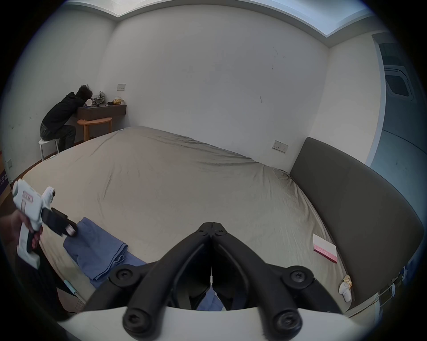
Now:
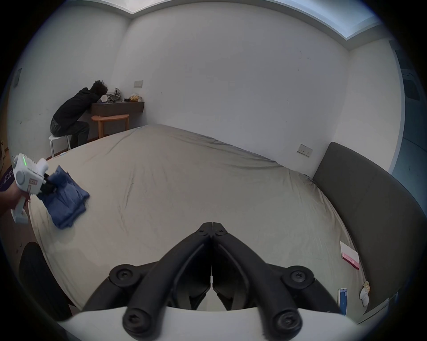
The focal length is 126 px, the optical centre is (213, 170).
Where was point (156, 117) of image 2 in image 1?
[138, 119]
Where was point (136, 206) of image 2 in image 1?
[112, 198]
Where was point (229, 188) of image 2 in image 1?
[195, 183]
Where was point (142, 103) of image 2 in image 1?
[124, 106]
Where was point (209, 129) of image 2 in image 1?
[186, 129]
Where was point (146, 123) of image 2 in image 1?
[128, 125]
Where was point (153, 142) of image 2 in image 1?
[132, 144]
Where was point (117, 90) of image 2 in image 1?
[101, 93]
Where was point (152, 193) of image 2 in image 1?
[126, 187]
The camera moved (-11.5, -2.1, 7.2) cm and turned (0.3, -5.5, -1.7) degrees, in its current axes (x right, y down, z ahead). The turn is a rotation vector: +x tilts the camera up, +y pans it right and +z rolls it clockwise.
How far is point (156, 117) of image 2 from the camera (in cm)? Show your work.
Match in image 1: (138, 119)
Lens distortion: too large to triangulate
Depth ≈ 138.1 cm
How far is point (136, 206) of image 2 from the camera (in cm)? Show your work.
Match in image 1: (112, 198)
Lens distortion: too large to triangulate
Depth ≈ 37.9 cm
